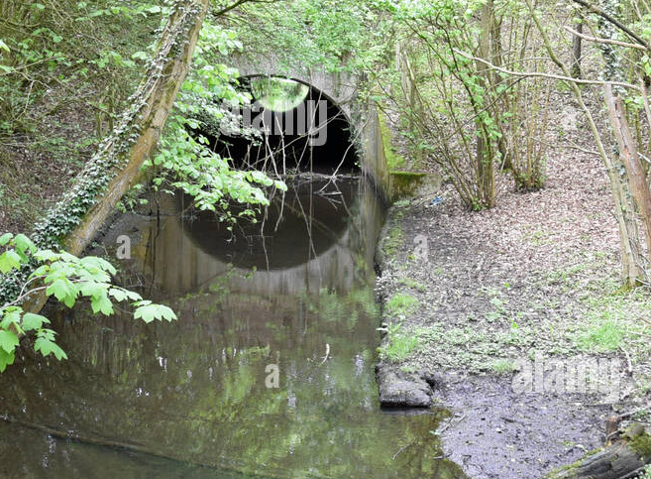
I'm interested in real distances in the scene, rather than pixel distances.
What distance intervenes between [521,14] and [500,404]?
6325 millimetres

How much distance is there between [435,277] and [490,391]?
3.31m

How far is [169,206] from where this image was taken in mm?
16790

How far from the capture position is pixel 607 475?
5.62 metres

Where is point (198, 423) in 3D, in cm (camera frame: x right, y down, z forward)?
(-121, 172, 756)

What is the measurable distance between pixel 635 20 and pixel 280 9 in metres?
4.78

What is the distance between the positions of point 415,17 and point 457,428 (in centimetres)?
563

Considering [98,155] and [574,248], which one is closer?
[98,155]

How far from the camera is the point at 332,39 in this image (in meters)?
12.7

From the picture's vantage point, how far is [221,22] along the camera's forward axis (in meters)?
9.74

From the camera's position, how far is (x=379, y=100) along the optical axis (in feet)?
48.6

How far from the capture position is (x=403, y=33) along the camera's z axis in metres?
13.4

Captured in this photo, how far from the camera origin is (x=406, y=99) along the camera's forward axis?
1405 cm

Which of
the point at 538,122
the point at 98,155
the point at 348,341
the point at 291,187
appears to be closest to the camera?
the point at 98,155

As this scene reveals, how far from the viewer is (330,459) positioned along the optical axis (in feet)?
22.3

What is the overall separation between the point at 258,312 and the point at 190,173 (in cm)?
397

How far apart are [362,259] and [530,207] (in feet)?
9.93

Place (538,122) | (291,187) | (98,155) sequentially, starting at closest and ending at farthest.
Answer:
(98,155) → (538,122) → (291,187)

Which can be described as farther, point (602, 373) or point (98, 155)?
point (602, 373)

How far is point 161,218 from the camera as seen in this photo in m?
15.6

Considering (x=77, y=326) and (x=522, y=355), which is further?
(x=77, y=326)

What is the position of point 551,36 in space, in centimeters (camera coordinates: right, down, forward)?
(366, -332, 1281)

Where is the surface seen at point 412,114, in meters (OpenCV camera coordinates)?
(1.51, -2.20, 13.75)
